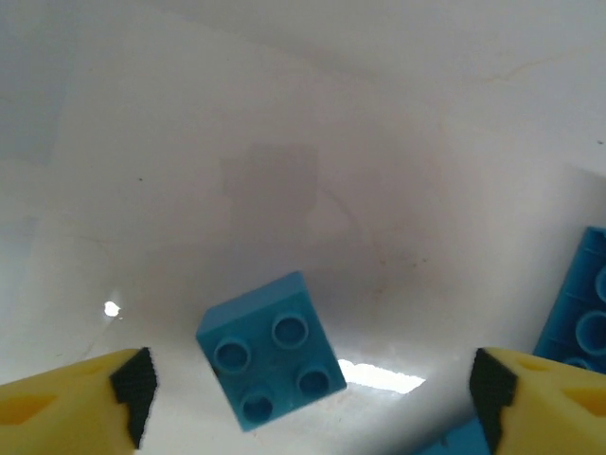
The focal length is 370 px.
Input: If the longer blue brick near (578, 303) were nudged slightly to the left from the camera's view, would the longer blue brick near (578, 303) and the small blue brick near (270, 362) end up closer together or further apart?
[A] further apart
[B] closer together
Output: [B]
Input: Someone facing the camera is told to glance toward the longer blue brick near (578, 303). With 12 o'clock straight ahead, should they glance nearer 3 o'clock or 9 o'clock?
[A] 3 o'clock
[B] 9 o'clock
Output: [B]
